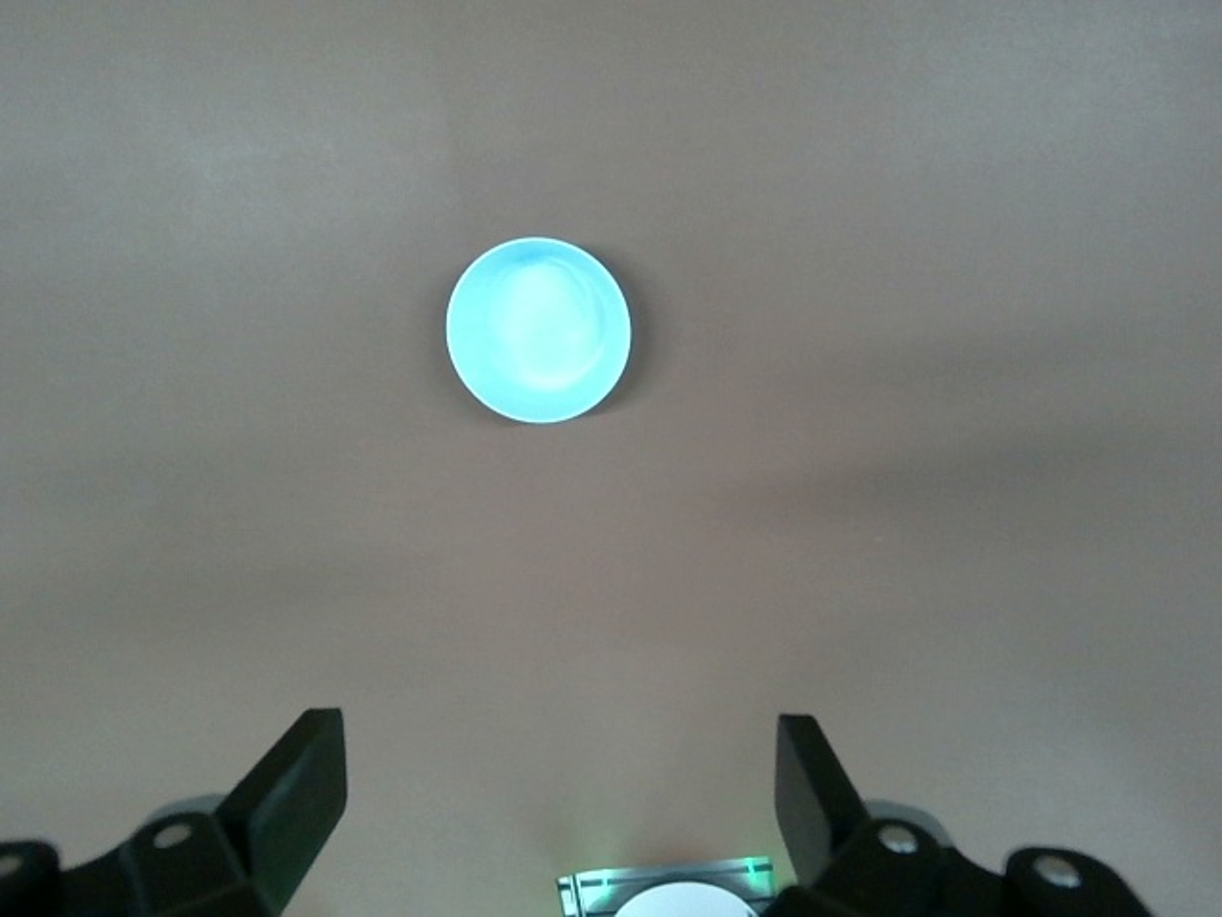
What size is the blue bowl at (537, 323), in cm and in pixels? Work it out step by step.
Real span ≈ 12.1 cm
Edges: (538, 239), (538, 423)
Span in pixels = 423 - 239 = 184 px
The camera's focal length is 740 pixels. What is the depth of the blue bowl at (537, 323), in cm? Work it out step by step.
Depth = focal length * real span / span in pixels = 740 * 12.1 / 184 = 48.7 cm
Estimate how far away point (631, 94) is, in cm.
47.6
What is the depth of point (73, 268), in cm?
51.1
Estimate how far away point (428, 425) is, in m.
0.545
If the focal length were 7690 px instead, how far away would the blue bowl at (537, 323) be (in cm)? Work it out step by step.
Depth = focal length * real span / span in pixels = 7690 * 12.1 / 184 = 505.7 cm
